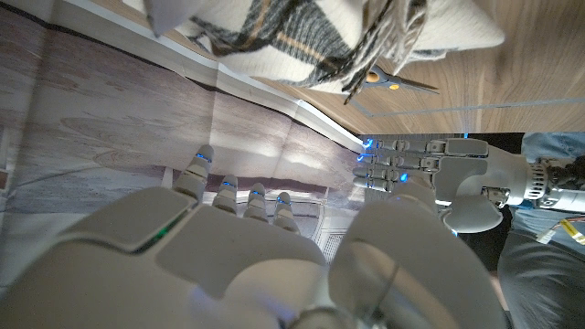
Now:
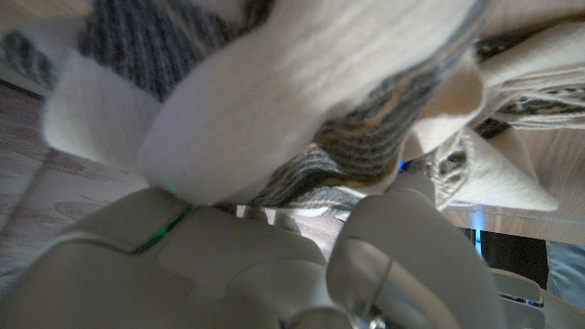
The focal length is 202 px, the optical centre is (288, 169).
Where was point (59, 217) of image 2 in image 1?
[69, 132]
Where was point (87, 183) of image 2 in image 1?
[85, 100]
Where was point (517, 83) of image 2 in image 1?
out of view
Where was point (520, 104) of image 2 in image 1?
out of view
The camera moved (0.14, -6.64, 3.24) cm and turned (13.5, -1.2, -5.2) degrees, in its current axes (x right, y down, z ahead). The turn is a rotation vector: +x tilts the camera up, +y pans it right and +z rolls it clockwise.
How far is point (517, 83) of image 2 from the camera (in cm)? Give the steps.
Same point in image 1: out of view, so can't triangulate
Estimated depth: about 13.4 cm
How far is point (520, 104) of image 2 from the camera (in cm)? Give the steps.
Same point in image 1: out of view, so can't triangulate
Estimated depth: about 15.5 cm
